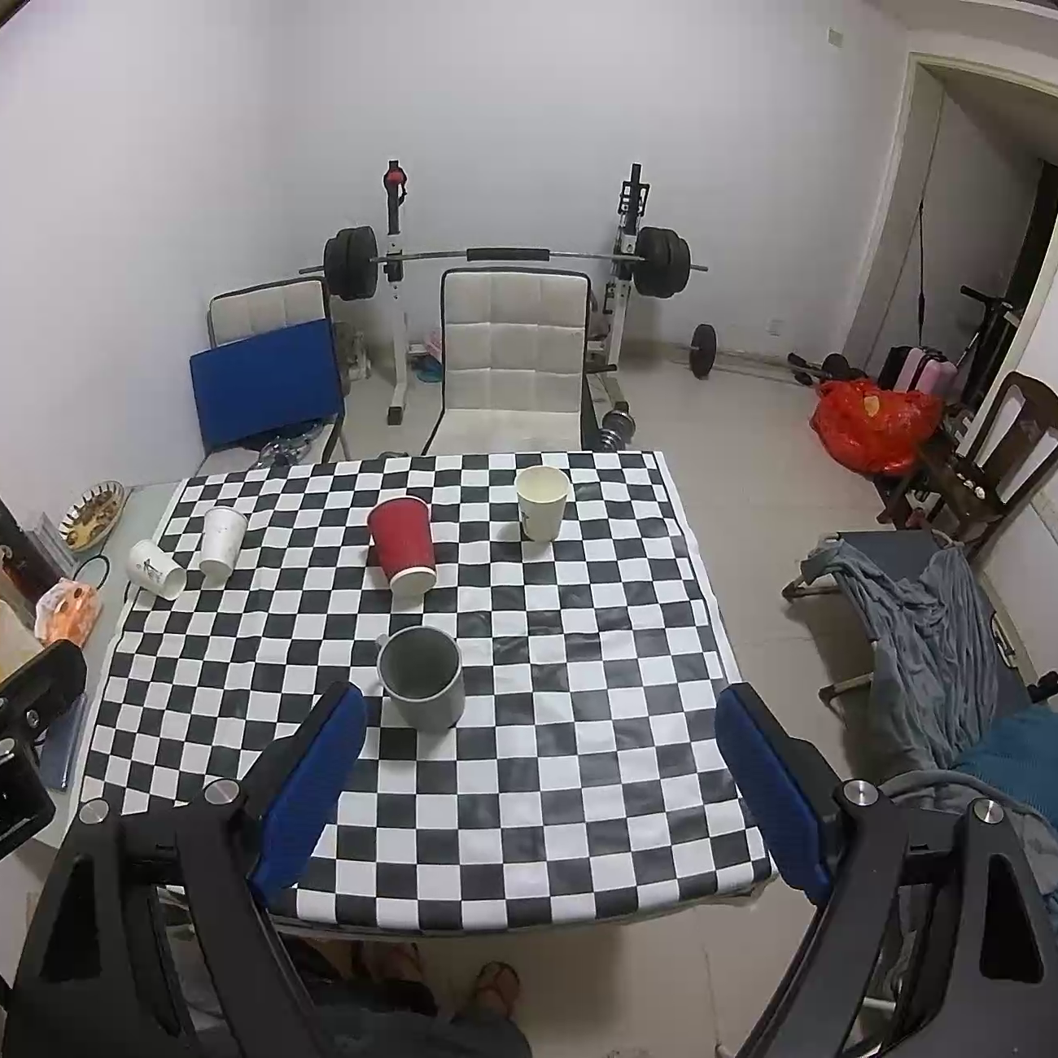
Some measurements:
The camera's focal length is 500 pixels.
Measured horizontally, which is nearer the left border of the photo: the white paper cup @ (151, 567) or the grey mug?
The white paper cup

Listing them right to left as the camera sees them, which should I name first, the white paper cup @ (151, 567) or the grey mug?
The grey mug

